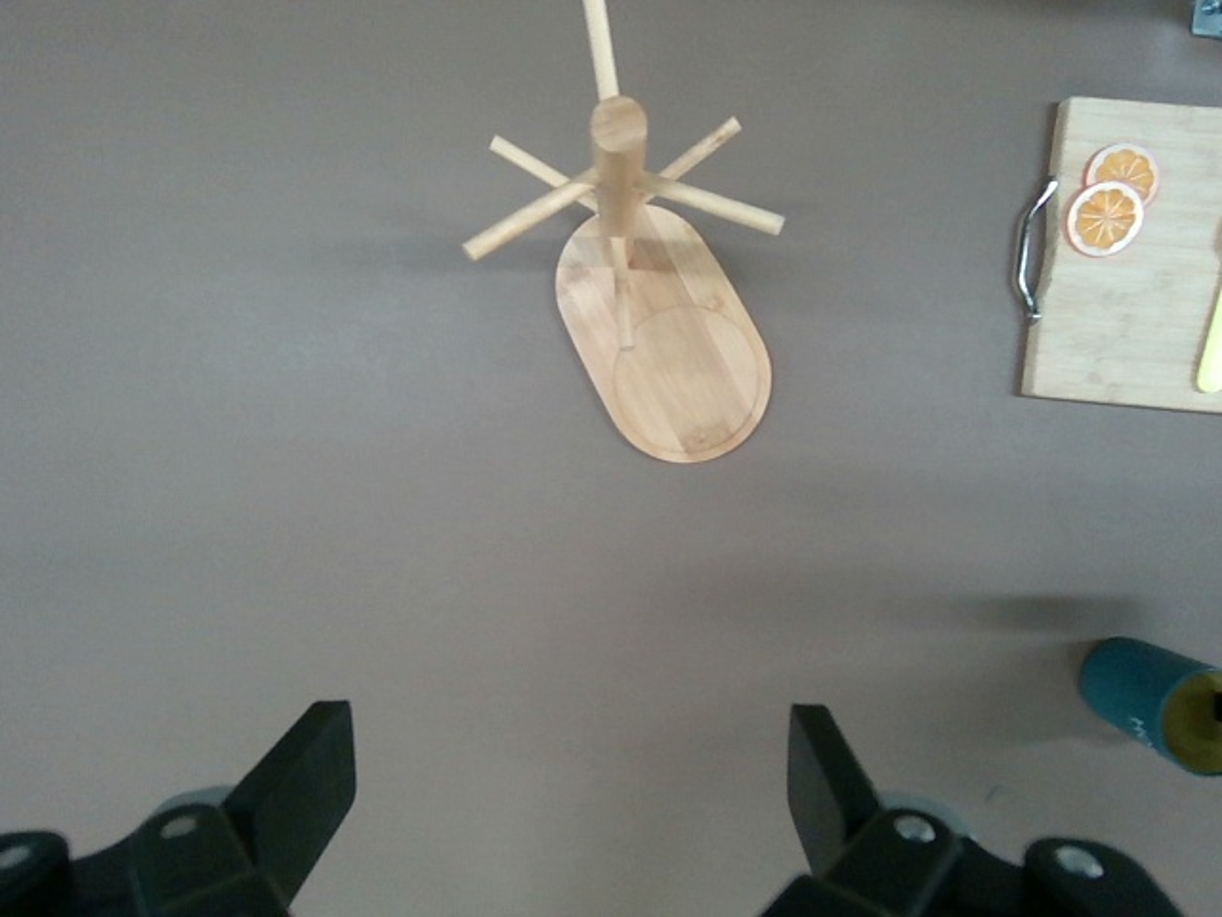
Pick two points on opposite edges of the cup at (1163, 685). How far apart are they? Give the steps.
Real size ≈ 7.5 cm
Opposite edges: (1142, 742), (1175, 654)
Size in pixels = √((1175 − 1142)² + (742 − 654)²) = 94 px
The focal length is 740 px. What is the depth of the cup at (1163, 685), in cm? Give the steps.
Distance from the camera = focal length × real size / size in pixels = 740 × 7.5 / 94 = 59.0 cm
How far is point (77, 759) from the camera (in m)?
0.639
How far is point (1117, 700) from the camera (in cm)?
59.6
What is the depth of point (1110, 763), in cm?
65.1
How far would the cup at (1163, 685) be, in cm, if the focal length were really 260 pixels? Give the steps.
Distance from the camera = focal length × real size / size in pixels = 260 × 7.5 / 94 = 20.7 cm
